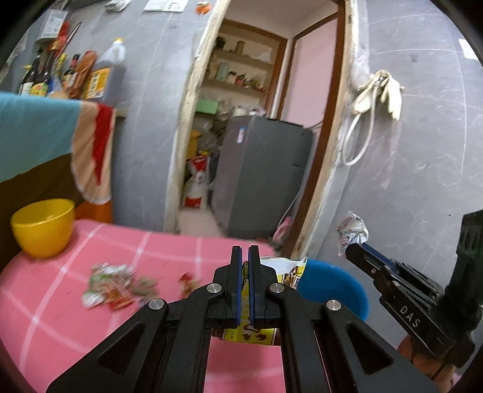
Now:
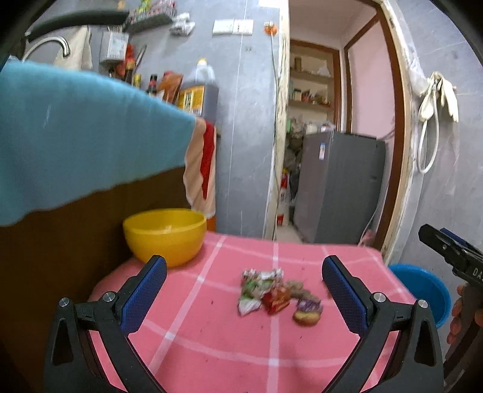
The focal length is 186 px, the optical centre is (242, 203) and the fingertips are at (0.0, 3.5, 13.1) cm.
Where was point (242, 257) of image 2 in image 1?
[108, 248]
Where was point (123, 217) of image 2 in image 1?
[13, 211]
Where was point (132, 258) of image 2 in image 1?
[21, 251]
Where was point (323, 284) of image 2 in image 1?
[179, 283]
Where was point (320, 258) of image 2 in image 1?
[189, 253]
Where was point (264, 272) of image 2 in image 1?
[112, 267]
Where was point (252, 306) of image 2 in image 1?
[94, 300]
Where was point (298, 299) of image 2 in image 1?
[142, 297]
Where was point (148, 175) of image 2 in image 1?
[30, 168]
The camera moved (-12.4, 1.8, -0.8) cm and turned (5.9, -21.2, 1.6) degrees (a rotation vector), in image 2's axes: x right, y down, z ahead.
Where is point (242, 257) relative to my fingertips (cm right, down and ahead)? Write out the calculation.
Same point in image 1: (108, 248)
Lens distortion: too large to triangulate
Depth ≈ 31.3 cm
Right of the camera ≈ 0.0 cm
Down from the camera ≈ 9.3 cm
Offset = (right, down, depth) - fingertips = (0.0, 9.3, 31.3) - (0.0, 3.5, 13.1) = (0.0, 5.8, 18.2) cm
If I closed now, would that point be between the fingertips? no
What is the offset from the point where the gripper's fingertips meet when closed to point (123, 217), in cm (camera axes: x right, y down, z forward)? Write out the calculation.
Same point in image 1: (13, 211)
Lens distortion: too large to triangulate
Depth ≈ 23.3 cm
Right of the camera ≈ -17.6 cm
Down from the camera ≈ 2.1 cm
Offset = (right, down, depth) - fingertips = (-17.6, 2.1, 23.3) - (0.0, 3.5, 13.1) = (-17.6, -1.4, 10.2) cm
If I closed now, would that point be between the fingertips? no
